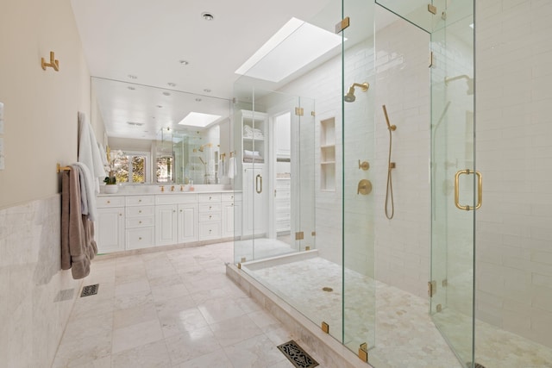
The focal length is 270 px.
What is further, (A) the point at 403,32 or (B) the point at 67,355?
(A) the point at 403,32

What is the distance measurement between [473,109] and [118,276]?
3.59m

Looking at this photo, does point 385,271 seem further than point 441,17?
Yes

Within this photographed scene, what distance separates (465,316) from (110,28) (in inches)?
148

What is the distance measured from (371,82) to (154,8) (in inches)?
79.2

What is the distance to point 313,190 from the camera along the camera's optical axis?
3.51 metres

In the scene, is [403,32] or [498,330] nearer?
[498,330]

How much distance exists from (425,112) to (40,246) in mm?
2919

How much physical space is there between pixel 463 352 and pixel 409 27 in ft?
8.45

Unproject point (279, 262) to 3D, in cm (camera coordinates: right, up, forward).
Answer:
(4, -96, 324)

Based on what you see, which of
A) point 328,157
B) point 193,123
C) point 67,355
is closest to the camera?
point 67,355

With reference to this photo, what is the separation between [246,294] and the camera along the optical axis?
101 inches

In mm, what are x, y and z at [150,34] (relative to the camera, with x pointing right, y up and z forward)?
(-1275, 1524, 2697)

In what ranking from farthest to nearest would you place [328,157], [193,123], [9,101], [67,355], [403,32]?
1. [193,123]
2. [328,157]
3. [403,32]
4. [67,355]
5. [9,101]

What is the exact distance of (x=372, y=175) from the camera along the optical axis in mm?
1612

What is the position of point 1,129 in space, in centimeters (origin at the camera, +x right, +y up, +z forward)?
(-104, 20, 100)

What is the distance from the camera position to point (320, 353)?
1.65 metres

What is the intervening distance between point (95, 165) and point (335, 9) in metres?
2.82

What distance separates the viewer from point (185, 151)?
4.61 m

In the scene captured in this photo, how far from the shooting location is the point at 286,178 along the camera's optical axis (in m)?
3.47

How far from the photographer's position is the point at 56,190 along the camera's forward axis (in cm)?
188

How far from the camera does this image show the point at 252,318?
6.91 feet

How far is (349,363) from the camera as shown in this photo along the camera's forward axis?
144 centimetres
